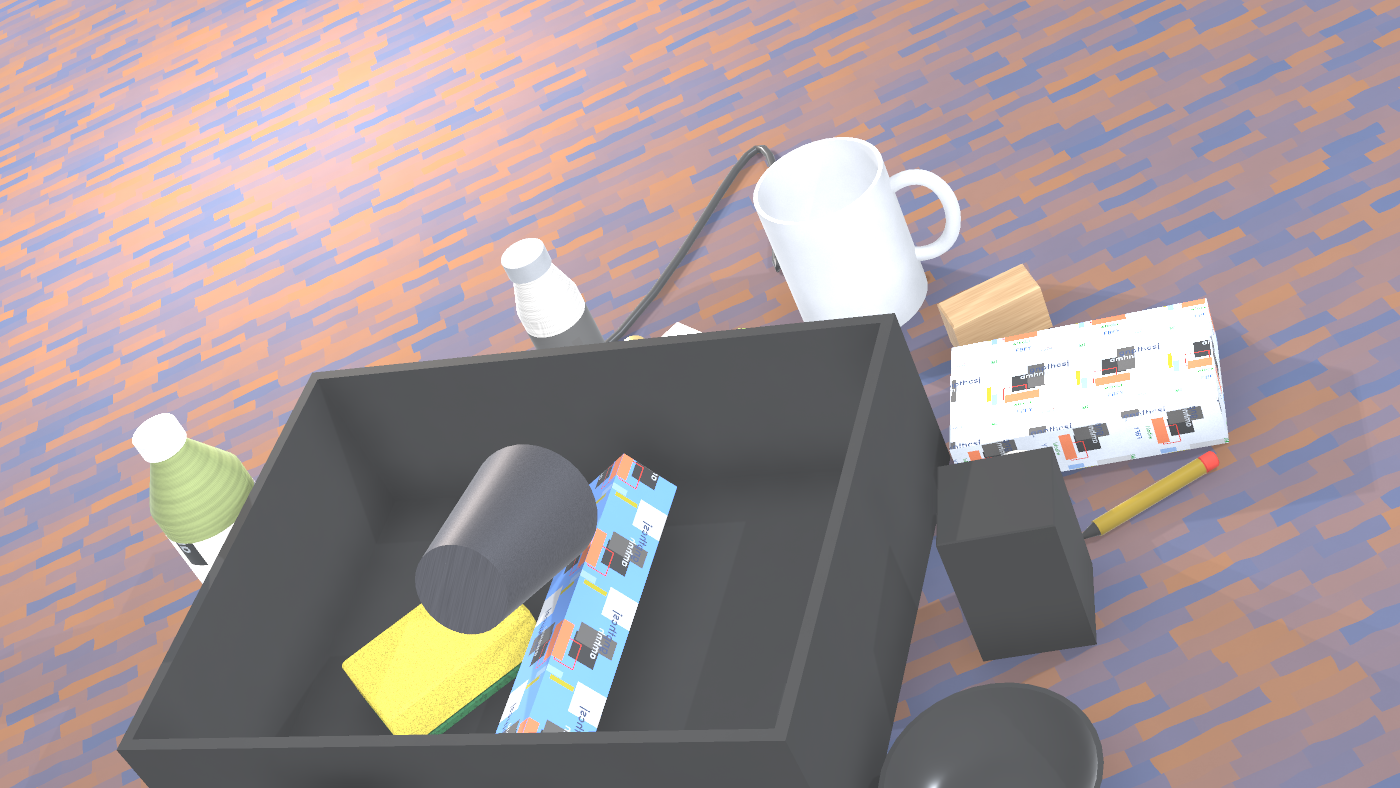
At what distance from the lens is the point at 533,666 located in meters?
1.19

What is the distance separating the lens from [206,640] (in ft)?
3.99

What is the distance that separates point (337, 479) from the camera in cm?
135.3

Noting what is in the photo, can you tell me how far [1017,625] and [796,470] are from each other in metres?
0.23

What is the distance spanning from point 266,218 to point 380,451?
0.45 m

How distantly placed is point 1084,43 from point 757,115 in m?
0.26

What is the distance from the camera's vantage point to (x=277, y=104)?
1902 mm

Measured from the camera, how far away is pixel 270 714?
1.27 metres

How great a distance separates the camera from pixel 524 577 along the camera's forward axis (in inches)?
44.94

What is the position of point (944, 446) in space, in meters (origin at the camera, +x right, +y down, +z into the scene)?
(0.148, 0.032, 1.252)

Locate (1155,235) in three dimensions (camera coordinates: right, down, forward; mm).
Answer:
(295, -103, 1343)

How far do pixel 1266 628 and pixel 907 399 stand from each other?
9.44 inches

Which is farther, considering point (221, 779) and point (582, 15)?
point (582, 15)

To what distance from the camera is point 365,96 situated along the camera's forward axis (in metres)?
1.85

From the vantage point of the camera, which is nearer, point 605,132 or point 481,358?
point 481,358

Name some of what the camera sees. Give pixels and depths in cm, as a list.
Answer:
- block (996,309): 129.2 cm

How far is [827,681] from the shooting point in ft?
3.42
